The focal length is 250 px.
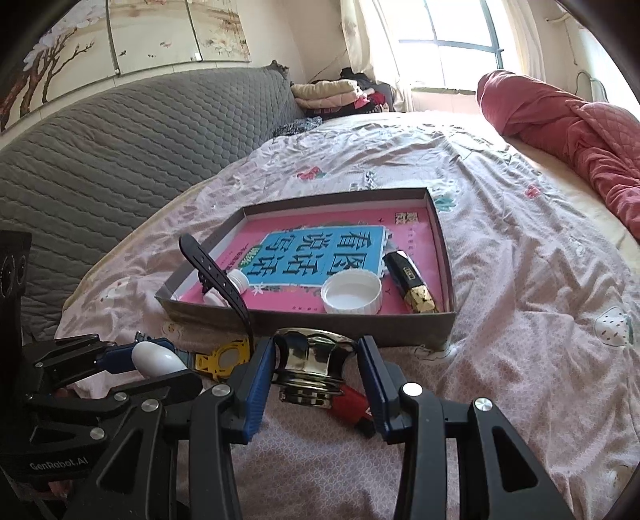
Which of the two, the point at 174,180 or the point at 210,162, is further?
the point at 210,162

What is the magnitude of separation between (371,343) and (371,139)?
2.500ft

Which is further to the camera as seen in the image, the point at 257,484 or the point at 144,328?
the point at 144,328

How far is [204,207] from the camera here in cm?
55.8

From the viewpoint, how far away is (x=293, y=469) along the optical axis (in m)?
0.118

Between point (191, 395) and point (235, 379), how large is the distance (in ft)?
0.182

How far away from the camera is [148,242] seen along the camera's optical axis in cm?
44.3

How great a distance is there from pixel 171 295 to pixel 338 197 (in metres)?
0.267

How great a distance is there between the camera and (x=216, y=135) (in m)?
0.902

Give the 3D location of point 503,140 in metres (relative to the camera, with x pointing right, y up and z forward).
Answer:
(0.575, 0.431, 0.503)

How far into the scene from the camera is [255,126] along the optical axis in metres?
1.138

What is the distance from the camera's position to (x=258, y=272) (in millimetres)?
283

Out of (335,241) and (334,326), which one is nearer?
(334,326)

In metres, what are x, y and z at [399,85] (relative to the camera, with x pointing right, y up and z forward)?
(0.848, 2.034, 1.859)

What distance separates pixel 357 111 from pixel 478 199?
168.9 cm

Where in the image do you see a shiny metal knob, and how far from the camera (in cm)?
[310, 368], 10.5 cm

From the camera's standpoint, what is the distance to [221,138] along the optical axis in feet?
3.059

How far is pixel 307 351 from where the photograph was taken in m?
0.108
